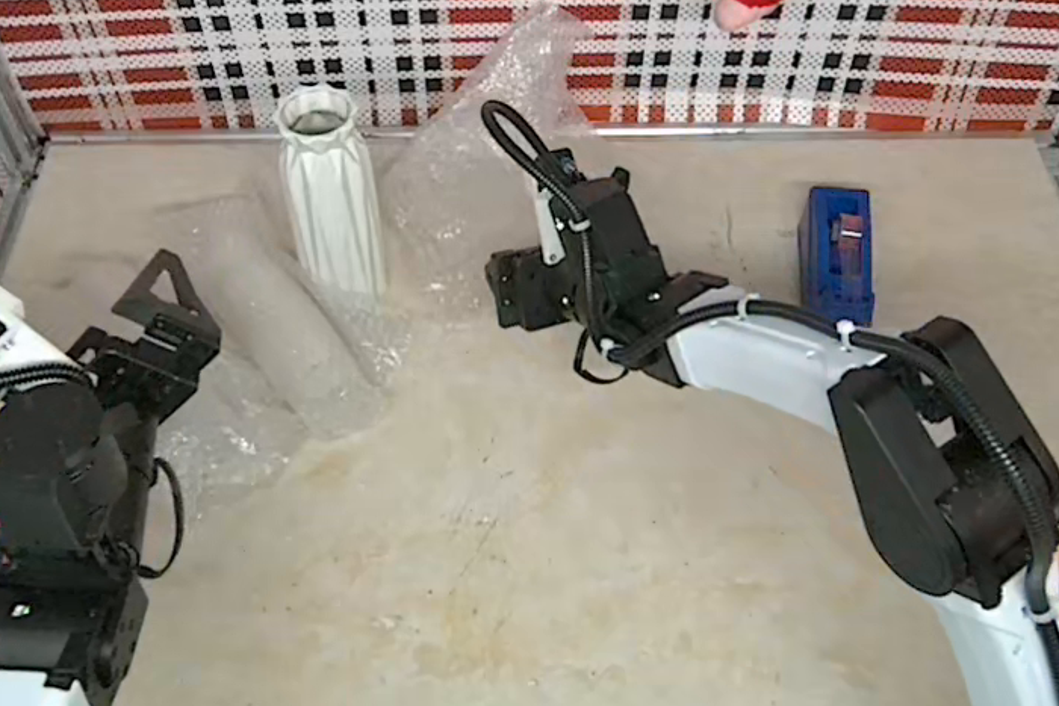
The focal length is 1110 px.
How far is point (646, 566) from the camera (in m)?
0.93
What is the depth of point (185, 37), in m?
1.18
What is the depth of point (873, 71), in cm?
123.8
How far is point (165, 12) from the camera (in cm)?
115.6
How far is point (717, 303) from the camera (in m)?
0.75
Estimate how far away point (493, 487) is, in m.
0.98
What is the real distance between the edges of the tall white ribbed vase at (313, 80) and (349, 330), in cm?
23.3
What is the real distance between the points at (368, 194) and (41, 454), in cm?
46.5
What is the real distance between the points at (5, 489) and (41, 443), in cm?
2.8
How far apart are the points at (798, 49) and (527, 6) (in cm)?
30.7
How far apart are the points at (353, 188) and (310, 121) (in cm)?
6.9
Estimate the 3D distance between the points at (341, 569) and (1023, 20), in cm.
88.0
